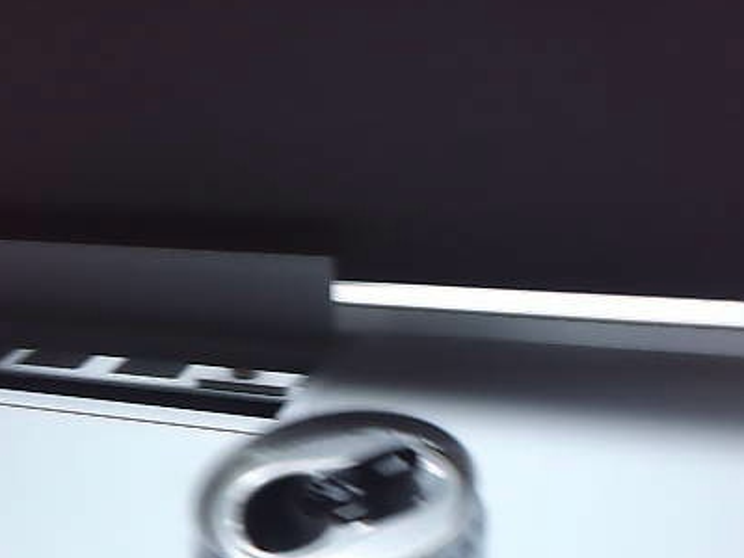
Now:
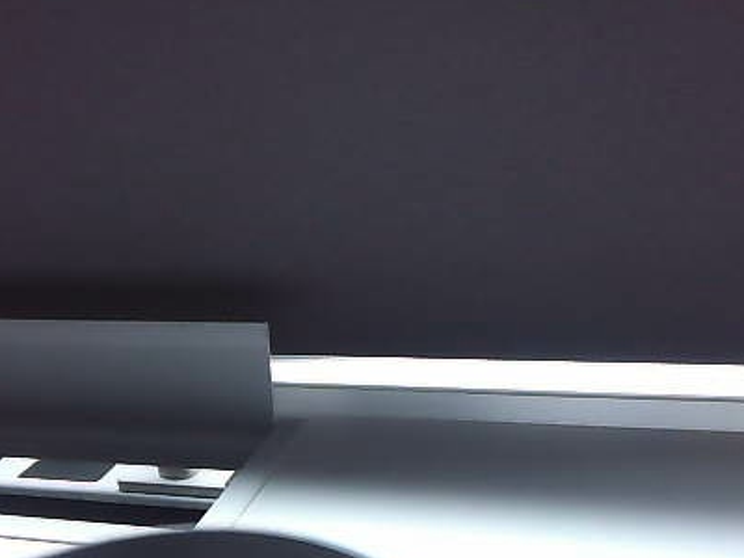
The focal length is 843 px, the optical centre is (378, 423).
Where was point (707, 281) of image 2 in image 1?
[682, 231]
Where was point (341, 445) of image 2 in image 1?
[379, 355]
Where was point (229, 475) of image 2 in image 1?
[297, 377]
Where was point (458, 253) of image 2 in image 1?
[481, 200]
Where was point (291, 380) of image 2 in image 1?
[343, 301]
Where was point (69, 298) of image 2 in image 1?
[155, 224]
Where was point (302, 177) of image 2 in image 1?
[354, 132]
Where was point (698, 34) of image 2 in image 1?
[681, 31]
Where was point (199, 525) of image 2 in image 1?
[270, 414]
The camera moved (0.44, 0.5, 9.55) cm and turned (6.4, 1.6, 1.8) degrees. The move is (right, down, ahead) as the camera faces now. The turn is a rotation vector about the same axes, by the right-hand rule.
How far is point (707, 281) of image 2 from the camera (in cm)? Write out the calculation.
Match in image 1: (682, 231)
Lens distortion: small
With the camera's turn undone = (682, 231) rotated by (-6.4, -1.6, -1.8) degrees = (646, 321)
Parallax in x = 646 - 707 = -61 px
Pixels from centre = 646 - 378 = 268 px
Depth = (focal length * move right - pixels from centre * move ahead) / parallax = (843 * 0.44 - 268 * 9.55) / (-61) = (370.92 - 2559.4) / (-61) = -2188.48 / (-61) = 35.9 cm
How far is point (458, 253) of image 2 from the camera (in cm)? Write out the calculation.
Match in image 1: (481, 200)
Lens distortion: small
With the camera's turn undone = (481, 200) rotated by (-6.4, -1.6, -1.8) degrees = (450, 296)
Parallax in y = 296 - 253 = 43 px
Pixels from centre = 296 - 423 = -127 px
Depth = (focal length * move down - pixels from centre * move ahead) / parallax = (843 * 0.5 - (-127) * 9.55) / 43 = (421.5 - (-1212.85)) / 43 = 1634.35 / 43 = 38.0 cm
